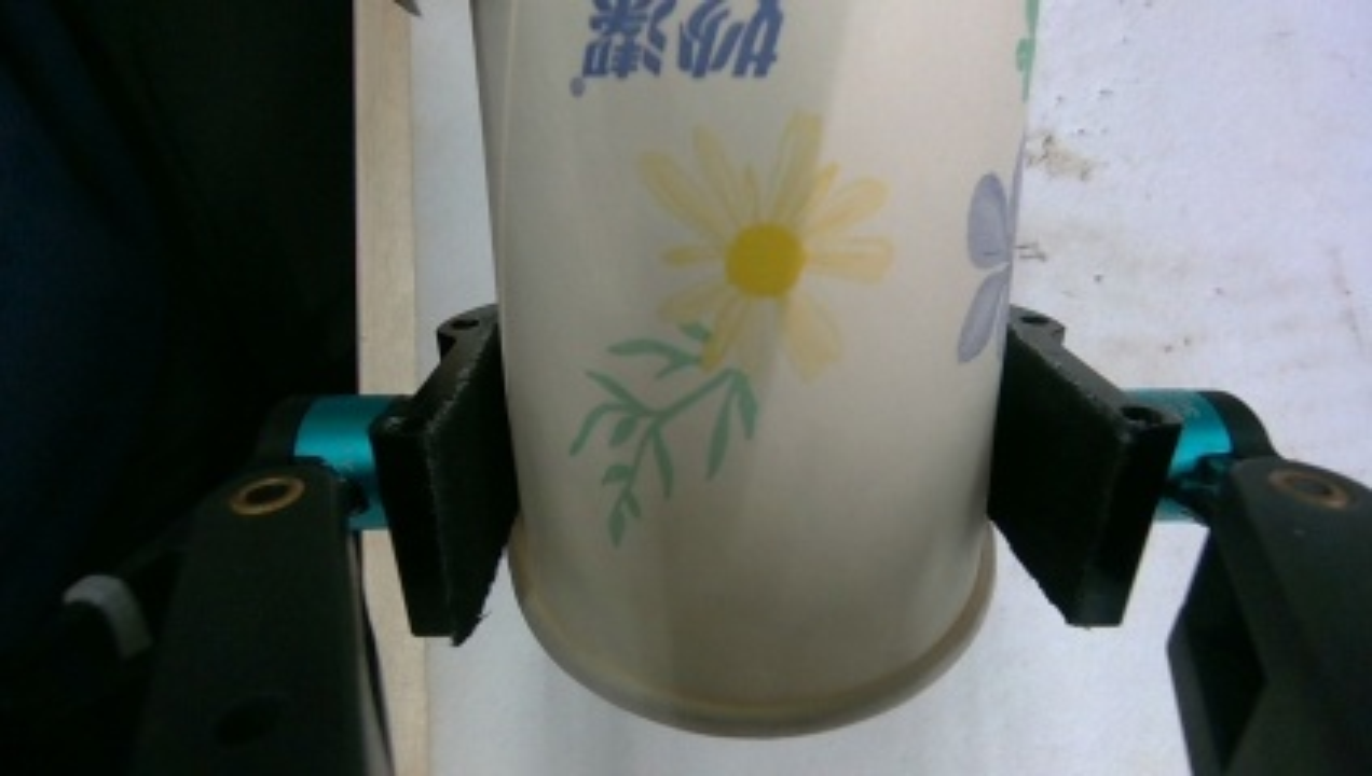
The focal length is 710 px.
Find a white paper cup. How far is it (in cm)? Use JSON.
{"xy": [752, 341], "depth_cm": 6.8}
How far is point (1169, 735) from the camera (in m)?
0.17
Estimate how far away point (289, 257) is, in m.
0.28
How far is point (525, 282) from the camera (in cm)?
7.4
